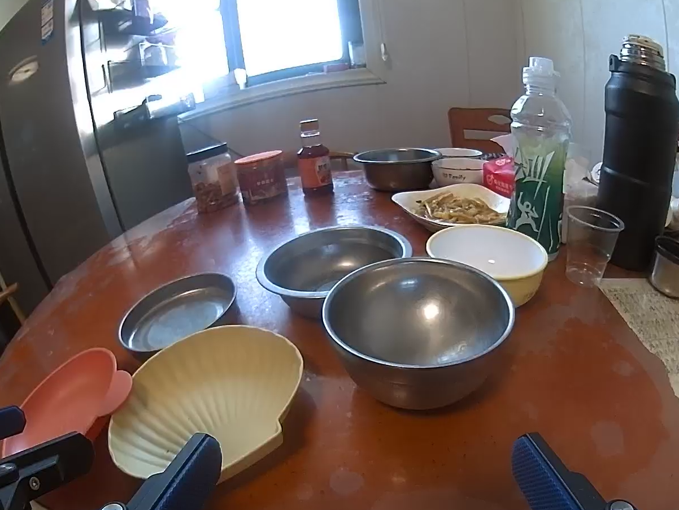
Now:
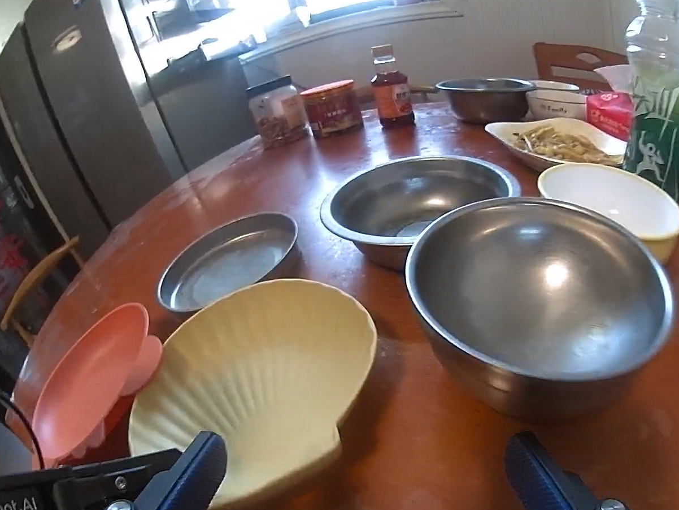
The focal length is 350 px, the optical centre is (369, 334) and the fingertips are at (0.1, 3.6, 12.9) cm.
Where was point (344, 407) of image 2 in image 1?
[282, 410]
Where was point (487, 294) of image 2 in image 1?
[380, 328]
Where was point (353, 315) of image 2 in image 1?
[285, 350]
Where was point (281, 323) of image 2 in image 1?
[227, 359]
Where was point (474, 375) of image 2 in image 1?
[378, 378]
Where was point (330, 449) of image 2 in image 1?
[274, 437]
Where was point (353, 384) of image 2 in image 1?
[288, 396]
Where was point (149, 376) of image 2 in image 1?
[122, 401]
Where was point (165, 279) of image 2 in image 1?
[123, 325]
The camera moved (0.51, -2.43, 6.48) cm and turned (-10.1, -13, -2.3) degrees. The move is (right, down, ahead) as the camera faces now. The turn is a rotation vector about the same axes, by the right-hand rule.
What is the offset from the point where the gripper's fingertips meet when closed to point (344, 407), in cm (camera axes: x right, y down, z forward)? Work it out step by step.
Same point in image 1: (282, 410)
Lens distortion: small
Corrected for the turn = (282, 410) rotated by (10.1, 13, 2.3) degrees = (363, 344)
Disparity in y = 344 − 407 = -63 px
Pixels from centre = 344 − 334 = 10 px
Depth = (focal length × move down − pixels from centre × move ahead) / disparity = (350 × (-2.43) − 10 × 6.48) / (-63) = (-850.5 − 64.8) / (-63) = -915.3 / (-63) = 14.5 cm
Right of the camera = (x − centre x) × depth / focal length = (344 − 369) × 14.5 / 350 = -1.0 cm
Down from the camera = (y − centre y) × depth / focal length = (407 − 334) × 14.5 / 350 = 3.0 cm
Offset = (right, down, depth) − fingertips = (-1.0, 3.0, 14.5) − (0.1, 3.6, 12.9) = (-1.1, -0.6, 1.6) cm
Would closing now pinch that exact spot? no
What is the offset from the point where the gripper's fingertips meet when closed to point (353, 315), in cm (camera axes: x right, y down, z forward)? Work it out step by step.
Same point in image 1: (285, 350)
Lens distortion: small
Corrected for the turn = (285, 350) rotated by (10.1, 13, 2.3) degrees = (366, 286)
Disparity in y = 286 − 315 = -29 px
Pixels from centre = 286 − 334 = -48 px
Depth = (focal length × move down − pixels from centre × move ahead) / disparity = (350 × (-2.43) − (-48) × 6.48) / (-29) = (-850.5 − (-311.04)) / (-29) = -539.46 / (-29) = 18.6 cm
Right of the camera = (x − centre x) × depth / focal length = (353 − 369) × 18.6 / 350 = -0.9 cm
Down from the camera = (y − centre y) × depth / focal length = (315 − 334) × 18.6 / 350 = -1.0 cm
Offset = (right, down, depth) − fingertips = (-0.9, -1.0, 18.6) − (0.1, 3.6, 12.9) = (-1.0, -4.6, 5.7) cm
Would closing now pinch that exact spot? no
